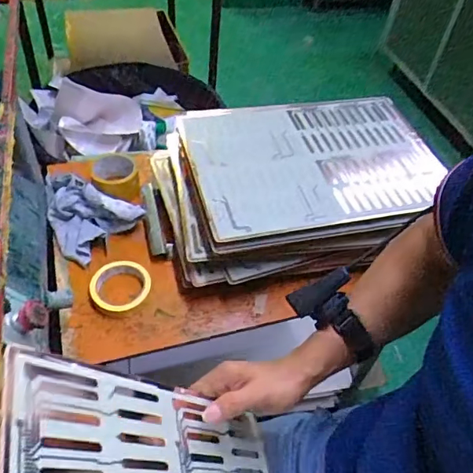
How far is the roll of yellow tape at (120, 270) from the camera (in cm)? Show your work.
Opposite edges: (88, 286), (151, 286)
True size: about 10.3 cm
Size in pixels = 151 - 88 = 63 px
Focal length: about 480 px
Depth = focal length * true size / size in pixels = 480 * 10.3 / 63 = 78.5 cm
